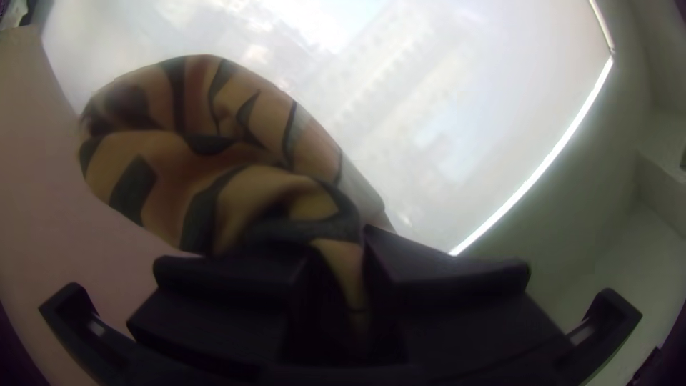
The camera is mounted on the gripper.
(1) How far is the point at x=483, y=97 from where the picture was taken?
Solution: approximately 19.3 inches
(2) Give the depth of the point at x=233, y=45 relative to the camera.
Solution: approximately 18.0 inches
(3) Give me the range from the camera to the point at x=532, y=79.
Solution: approximately 18.2 inches
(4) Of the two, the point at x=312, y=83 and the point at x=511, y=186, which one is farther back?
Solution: the point at x=511, y=186
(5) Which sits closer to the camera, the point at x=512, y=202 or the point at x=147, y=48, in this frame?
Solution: the point at x=147, y=48
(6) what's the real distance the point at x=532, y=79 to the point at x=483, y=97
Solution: approximately 6.6 inches
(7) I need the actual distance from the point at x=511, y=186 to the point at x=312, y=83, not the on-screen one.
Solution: approximately 23.2 inches
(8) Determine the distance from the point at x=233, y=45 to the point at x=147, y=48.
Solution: approximately 11.3 inches
